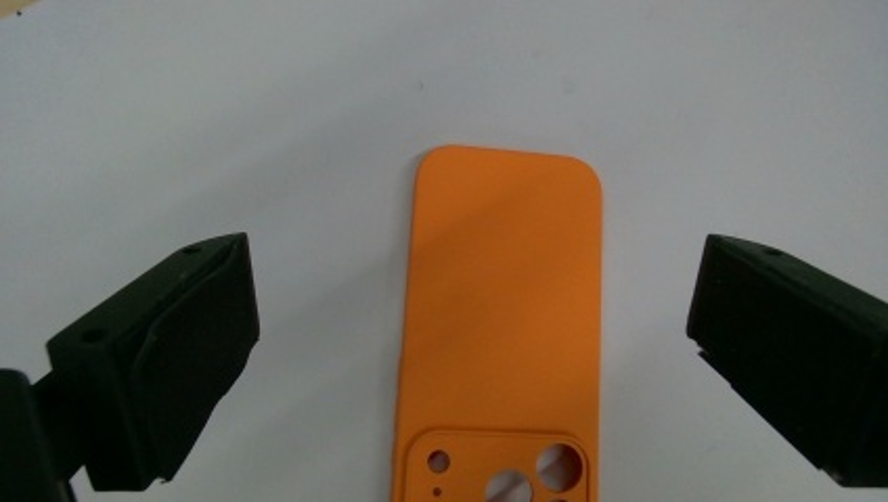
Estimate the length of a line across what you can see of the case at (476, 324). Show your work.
Physical span ≈ 7.4 cm
Edge pixels: (405, 323), (599, 326)
Span in pixels = sqrt((599 - 405)^2 + (326 - 323)^2) = 194 px
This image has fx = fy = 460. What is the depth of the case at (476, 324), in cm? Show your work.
Depth = focal length * physical span / span in pixels = 460 * 7.4 / 194 = 17.5 cm
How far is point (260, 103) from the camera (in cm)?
18.6
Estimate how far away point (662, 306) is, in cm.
19.0
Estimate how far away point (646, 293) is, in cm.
19.0
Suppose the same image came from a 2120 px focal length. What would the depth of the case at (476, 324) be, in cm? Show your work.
Depth = focal length * physical span / span in pixels = 2120 * 7.4 / 194 = 80.9 cm
